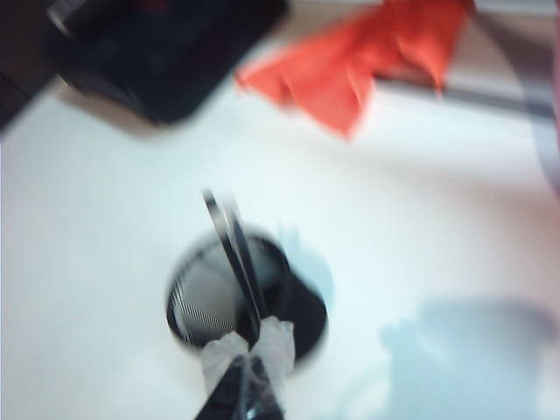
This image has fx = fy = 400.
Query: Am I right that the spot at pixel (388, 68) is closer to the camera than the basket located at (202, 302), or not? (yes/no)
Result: no
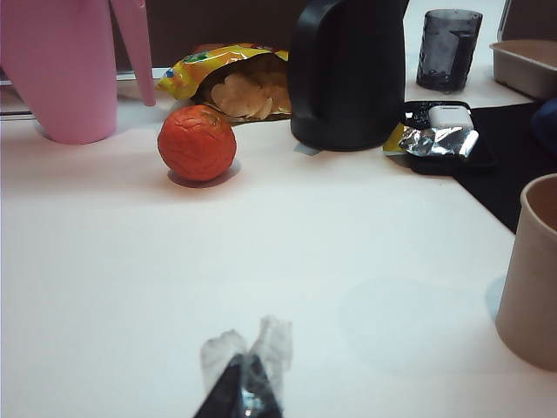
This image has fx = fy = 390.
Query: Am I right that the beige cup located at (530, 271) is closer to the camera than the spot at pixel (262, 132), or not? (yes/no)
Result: yes
